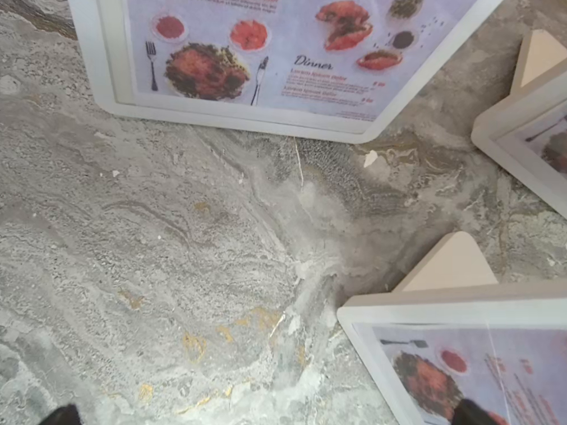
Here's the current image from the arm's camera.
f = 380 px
Input: distance camera the spot at pixel <263, 309>
Answer in cm.
Output: Somewhere near 22.2 cm.
Input: i need the depth for the spot at pixel <517, 172>
Answer in cm.
Output: Maybe 27.2 cm.
Input: What distance separates the spot at pixel <69, 299> from the camera? Answer in cm.
Output: 19.4 cm from the camera.
Input: Between the spot at pixel <556, 81> and the spot at pixel <562, 24>, how far is it? Answer in cm.
Output: The distance is about 13.1 cm.
Input: distance from camera to the spot at pixel <562, 24>? Answer in cm.
Output: Somewhere near 30.3 cm.
Input: Say the depth of the spot at pixel <556, 81>. Answer in cm.
Output: Roughly 21.4 cm from the viewpoint.
Input: Compute the depth of the spot at pixel <258, 123> in camera coordinates. Answer in cm.
Output: About 21.8 cm.
Input: From the spot at pixel <517, 172>, how far is the spot at pixel <519, 159>? Answer in cm.
Output: About 1.2 cm apart.
